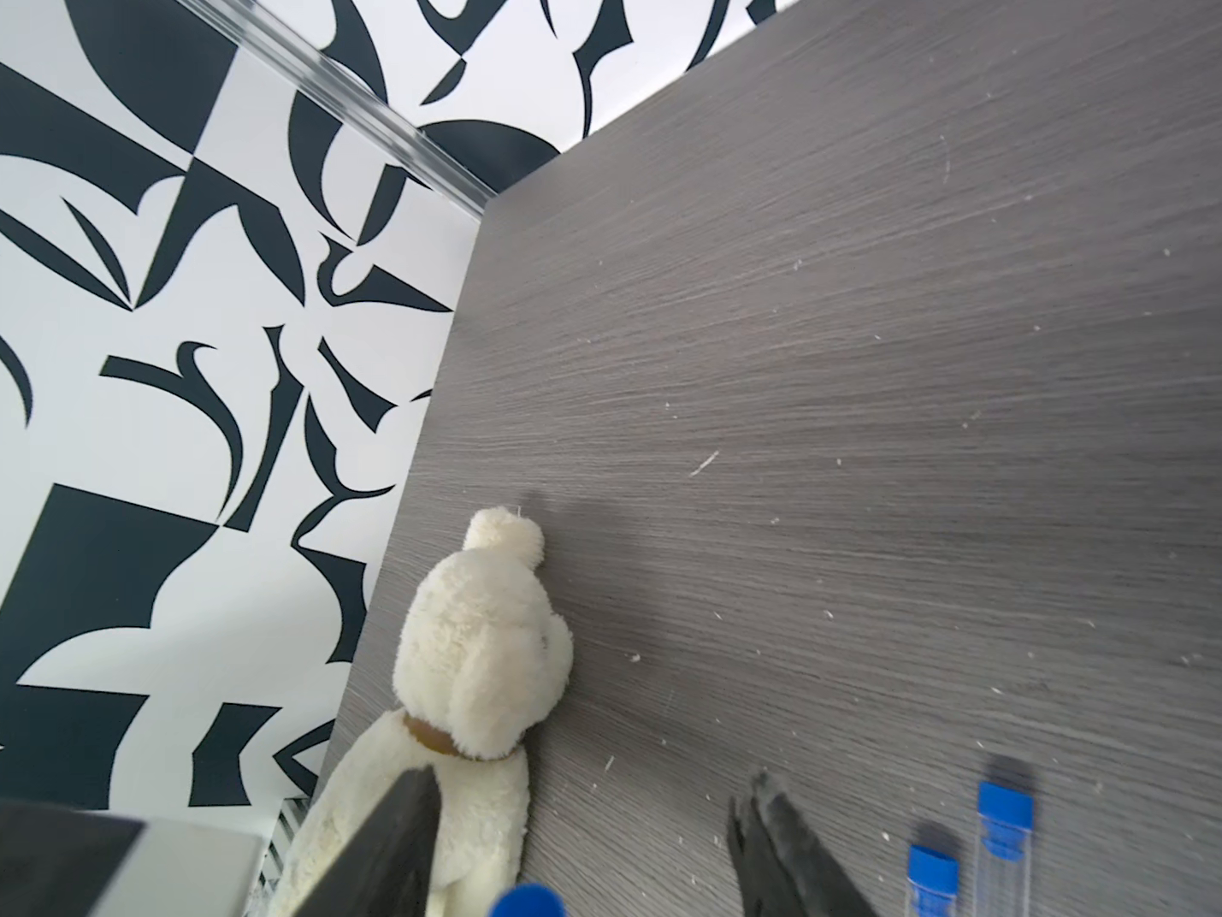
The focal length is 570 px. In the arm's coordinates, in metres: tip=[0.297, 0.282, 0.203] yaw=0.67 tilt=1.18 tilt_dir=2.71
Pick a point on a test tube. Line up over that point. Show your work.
Test tube: at (1005, 916)
Spot straight below the gripper: (982, 809)
Gap right in the image ≈ -0.005 m, after correcting for the viewing angle (in raw pixels, the point is right of the landing spot)
Gap up in the image ≈ -0.029 m
Image right, in the arm's axes = (cos(yaw), sin(yaw)) = (cos(0.67), sin(0.67)) = (0.784, 0.621)
Image up, in the arm's axes = (-sin(yaw), cos(yaw)) = (-0.621, 0.784)
Move = gap right × image right + gap up × image up = -0.005 × (0.784, 0.621) + (-0.029) × (-0.621, 0.784) = (0.014, -0.026) m
Goal = tip + move = (0.297, 0.282) + (0.014, -0.026) = (0.311, 0.256) m
Length of the move = √(0.014² + (-0.026)²) = 0.030 m
Lined up already (within 0.02 m)? 0.030 ≥ 0.02, so no
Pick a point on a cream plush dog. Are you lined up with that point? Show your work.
Cream plush dog: at (487, 648)
Spot straight below the gripper: (982, 809)
Gap right in the image ≈ -0.195 m
Gap up in the image ≈ 0.070 m
Image right, in the arm's axes = (cos(yaw), sin(yaw)) = (cos(0.67), sin(0.67)) = (0.784, 0.621)
Image up, in the arm's axes = (-sin(yaw), cos(yaw)) = (-0.621, 0.784)
Move = gap right × image right + gap up × image up = -0.195 × (0.784, 0.621) + 0.070 × (-0.621, 0.784) = (-0.196, -0.066) m
Goal = tip + move = (0.297, 0.282) + (-0.196, -0.066) = (0.101, 0.216) m
Length of the move = √((-0.196)² + (-0.066)²) = 0.207 m
Lined up (within 0.02 m)? 0.207 ≥ 0.02, so no
